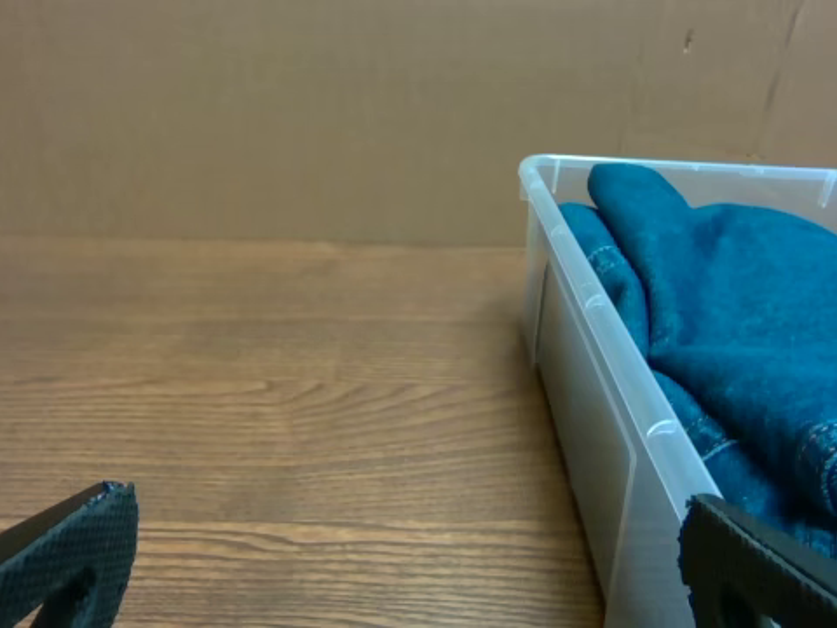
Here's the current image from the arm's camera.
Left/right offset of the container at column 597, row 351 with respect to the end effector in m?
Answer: right 0.075
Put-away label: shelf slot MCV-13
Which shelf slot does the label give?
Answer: MCV-13
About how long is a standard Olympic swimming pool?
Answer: 50 meters
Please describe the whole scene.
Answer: A clear plastic bin holding bunched-up blue fabric sits on the right side of a brown wooden surface. The rest of the surface is empty, with a plain tan backdrop behind it. The dark tips of a gripper show at the lower left and lower right corners.
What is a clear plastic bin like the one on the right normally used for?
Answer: It is normally used for storing and organizing things.
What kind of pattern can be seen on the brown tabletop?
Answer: Wood grain
